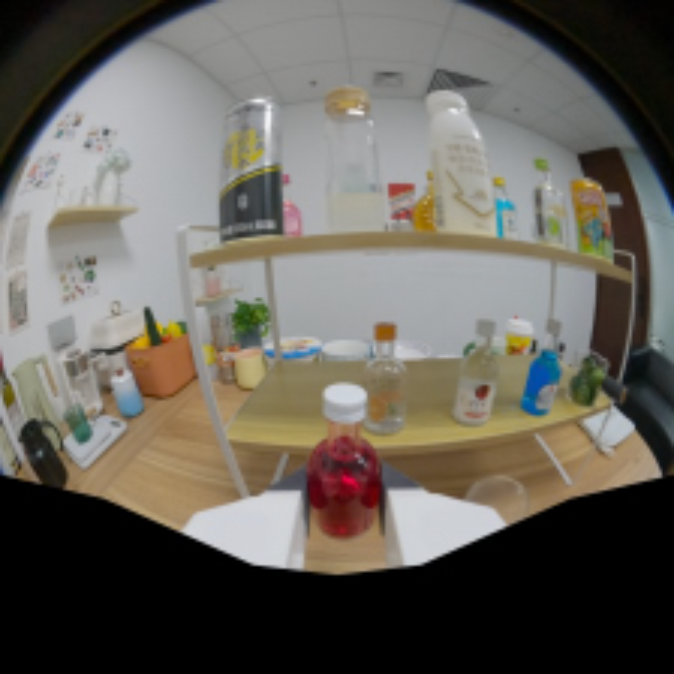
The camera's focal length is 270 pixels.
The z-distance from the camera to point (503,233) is 10 inches.
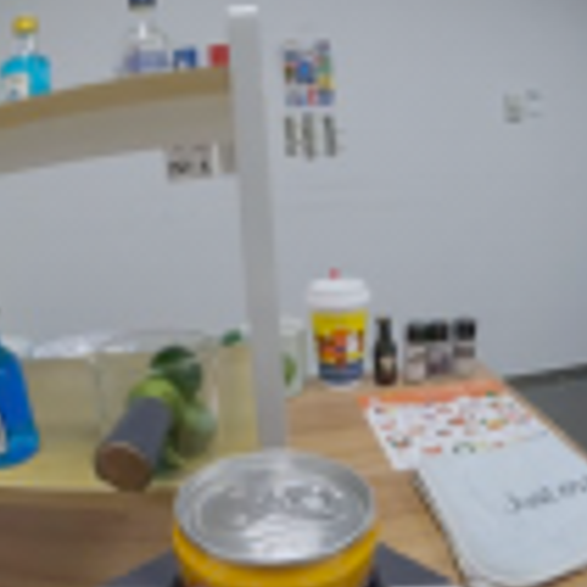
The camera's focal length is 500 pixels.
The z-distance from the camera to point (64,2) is 66 inches.
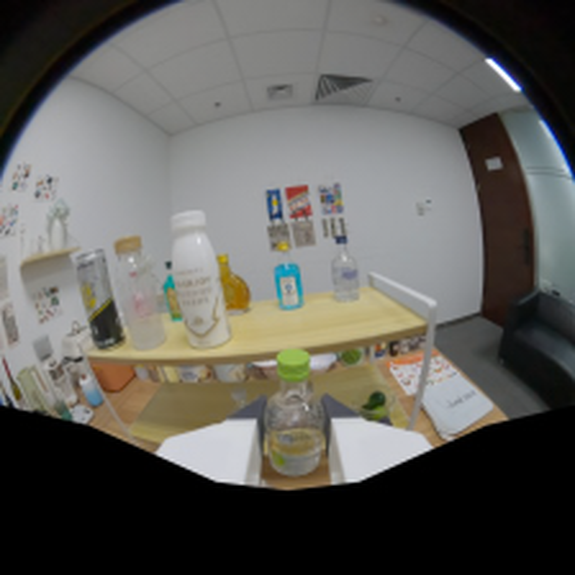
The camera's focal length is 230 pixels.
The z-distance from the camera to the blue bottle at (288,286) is 12 inches.
